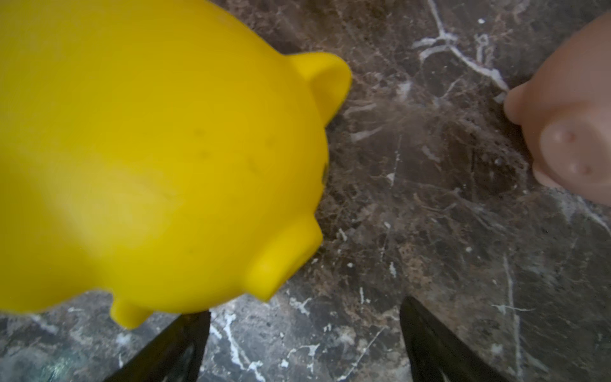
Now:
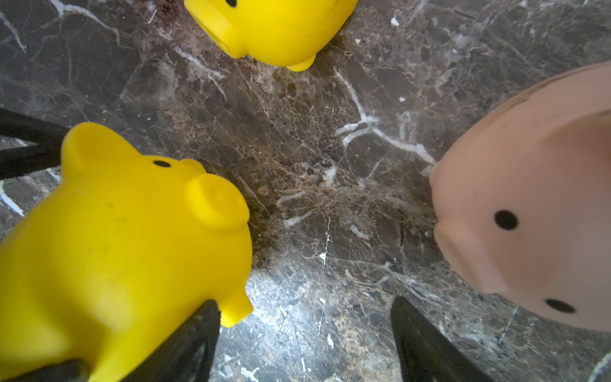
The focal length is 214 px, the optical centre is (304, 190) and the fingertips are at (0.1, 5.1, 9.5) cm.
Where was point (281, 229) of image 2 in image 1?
[347, 143]
